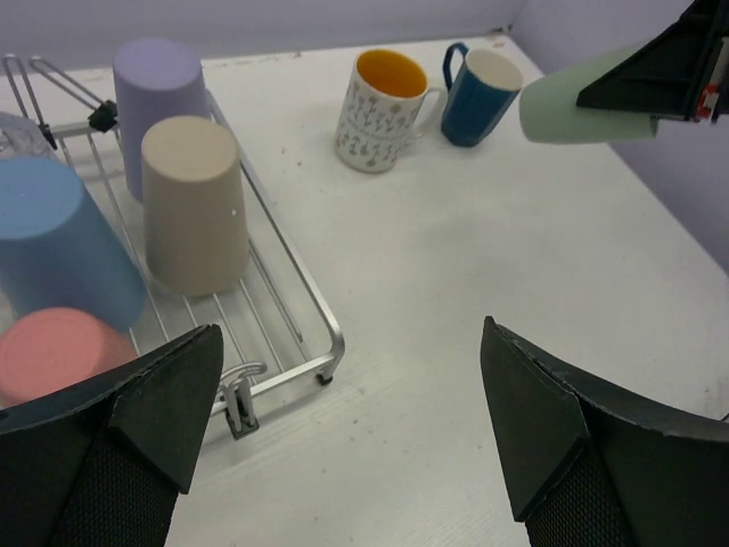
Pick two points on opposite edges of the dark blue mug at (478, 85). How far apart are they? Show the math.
Real size ≈ 12.5 cm
Edge pixels: (463, 146), (488, 51)
Size in pixels = sqrt((488 - 463)^2 + (146 - 51)^2) = 98 px
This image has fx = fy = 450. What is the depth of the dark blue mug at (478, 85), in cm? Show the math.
Depth = focal length * real size / size in pixels = 450 * 12.5 / 98 = 57.4 cm
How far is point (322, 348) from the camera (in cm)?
43.0
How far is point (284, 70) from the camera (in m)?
0.622
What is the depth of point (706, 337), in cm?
57.4
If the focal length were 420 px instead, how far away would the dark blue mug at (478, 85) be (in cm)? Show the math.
Depth = focal length * real size / size in pixels = 420 * 12.5 / 98 = 53.6 cm
